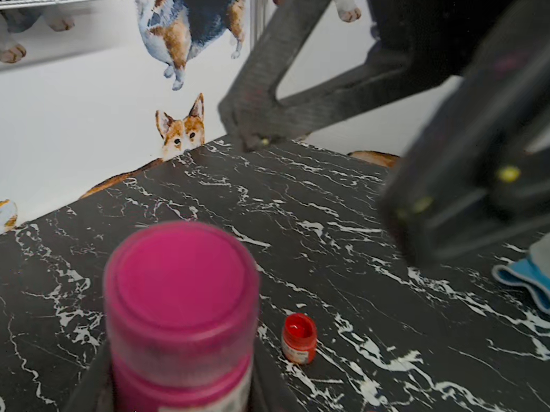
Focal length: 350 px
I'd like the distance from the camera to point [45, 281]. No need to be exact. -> 0.43 metres, roughly.
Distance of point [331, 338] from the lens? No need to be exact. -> 0.42 metres from the camera.
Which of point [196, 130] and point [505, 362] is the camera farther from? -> Point [196, 130] lies farther out.
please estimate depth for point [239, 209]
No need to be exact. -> Around 0.60 metres.
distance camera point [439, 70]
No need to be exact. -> It's roughly 0.12 metres from the lens.
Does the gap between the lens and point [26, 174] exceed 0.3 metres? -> yes
